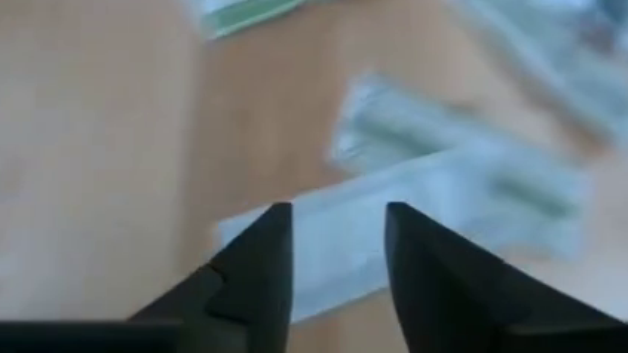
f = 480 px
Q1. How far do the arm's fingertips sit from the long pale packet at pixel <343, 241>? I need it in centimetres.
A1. Roughly 4 cm.

